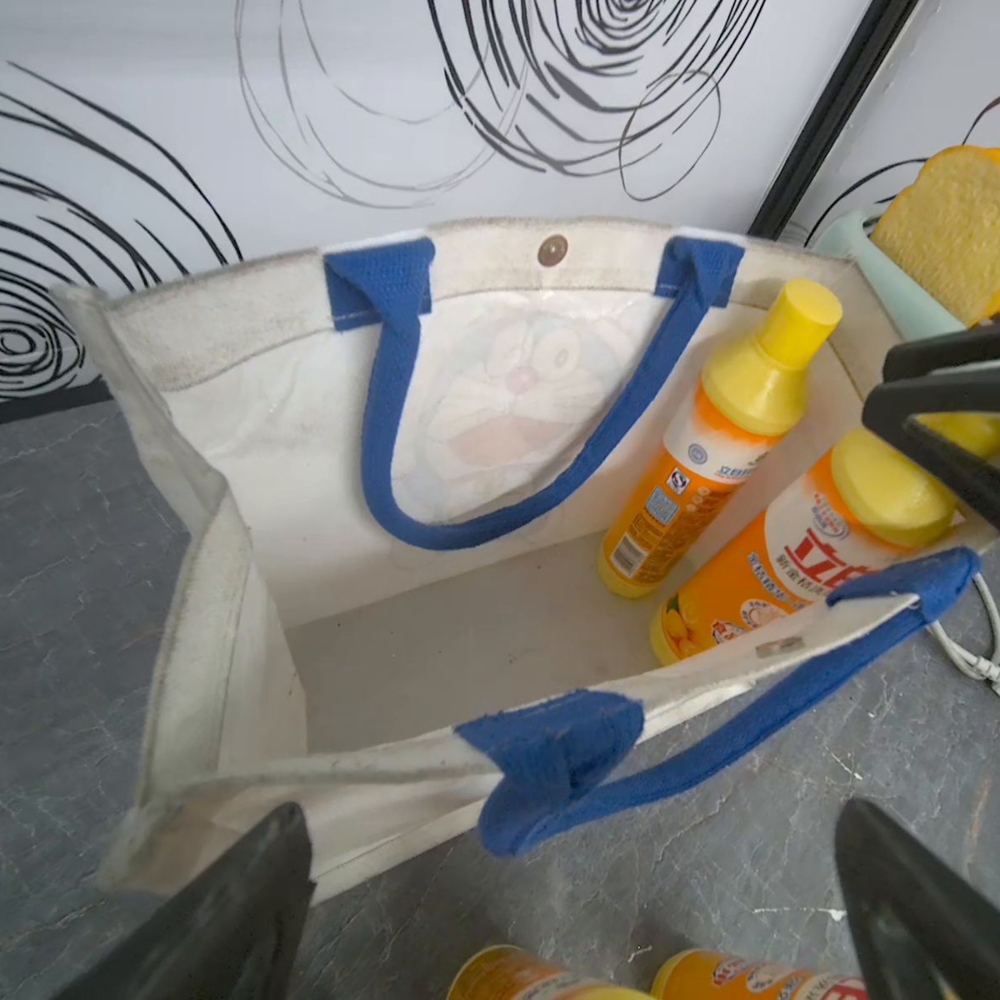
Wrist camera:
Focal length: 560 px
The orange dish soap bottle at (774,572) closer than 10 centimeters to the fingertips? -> no
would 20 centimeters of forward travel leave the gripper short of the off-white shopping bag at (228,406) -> no
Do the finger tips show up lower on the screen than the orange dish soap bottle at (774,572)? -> yes
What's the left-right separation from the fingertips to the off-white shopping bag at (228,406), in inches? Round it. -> left: 4 inches
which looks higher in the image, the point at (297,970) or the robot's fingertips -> the robot's fingertips
